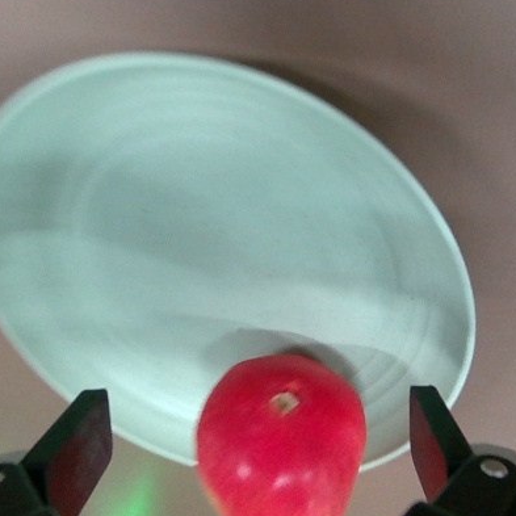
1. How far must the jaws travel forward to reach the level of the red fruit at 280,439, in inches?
0.9 in
